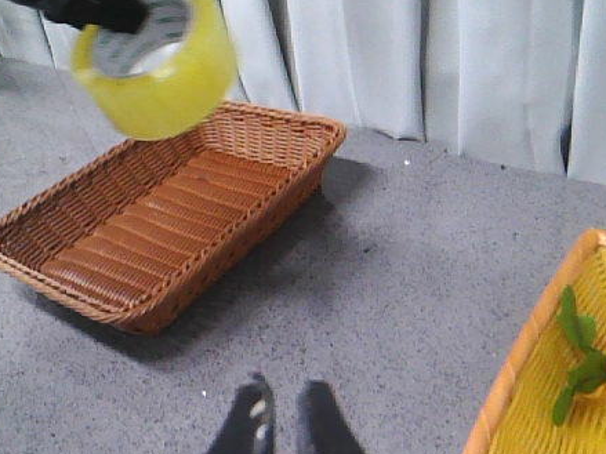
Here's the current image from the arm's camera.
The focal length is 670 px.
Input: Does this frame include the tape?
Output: Yep.
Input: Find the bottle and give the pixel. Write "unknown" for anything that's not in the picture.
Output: unknown
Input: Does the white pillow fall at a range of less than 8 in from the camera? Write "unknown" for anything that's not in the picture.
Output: unknown
